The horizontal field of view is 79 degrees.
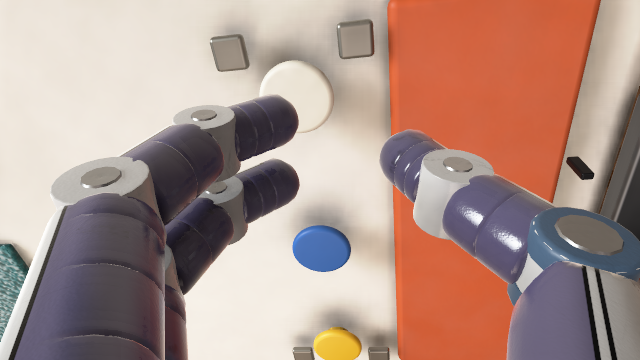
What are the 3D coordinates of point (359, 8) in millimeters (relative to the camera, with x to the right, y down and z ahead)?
(25, -107, 243)

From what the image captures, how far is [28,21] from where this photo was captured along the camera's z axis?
0.868ft

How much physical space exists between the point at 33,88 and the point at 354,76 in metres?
0.239

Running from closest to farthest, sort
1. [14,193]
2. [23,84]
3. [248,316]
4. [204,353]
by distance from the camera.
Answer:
[23,84]
[14,193]
[248,316]
[204,353]

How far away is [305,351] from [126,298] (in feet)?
1.290

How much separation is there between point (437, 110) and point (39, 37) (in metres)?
0.278

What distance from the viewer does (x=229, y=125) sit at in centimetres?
10.1

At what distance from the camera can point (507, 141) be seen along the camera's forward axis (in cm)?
26.9

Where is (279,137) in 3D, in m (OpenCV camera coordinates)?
(-0.012, -0.012, 0.114)

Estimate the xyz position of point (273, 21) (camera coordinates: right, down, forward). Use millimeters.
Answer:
(-30, -102, 251)

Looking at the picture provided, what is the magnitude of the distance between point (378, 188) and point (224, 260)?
16.7 centimetres

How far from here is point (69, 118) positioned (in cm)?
30.3

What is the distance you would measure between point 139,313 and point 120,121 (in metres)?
0.287

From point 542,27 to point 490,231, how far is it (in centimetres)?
19.6

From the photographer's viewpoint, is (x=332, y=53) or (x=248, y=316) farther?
(x=248, y=316)

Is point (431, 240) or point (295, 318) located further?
point (295, 318)

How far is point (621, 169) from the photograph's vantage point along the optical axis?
277mm

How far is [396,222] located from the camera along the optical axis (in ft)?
1.042

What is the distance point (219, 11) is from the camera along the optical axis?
0.823ft

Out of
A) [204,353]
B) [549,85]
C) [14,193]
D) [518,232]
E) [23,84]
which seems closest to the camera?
[518,232]

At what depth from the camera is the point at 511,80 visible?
24.6 centimetres

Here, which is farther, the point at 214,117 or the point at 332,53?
the point at 332,53

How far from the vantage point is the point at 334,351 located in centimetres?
38.6
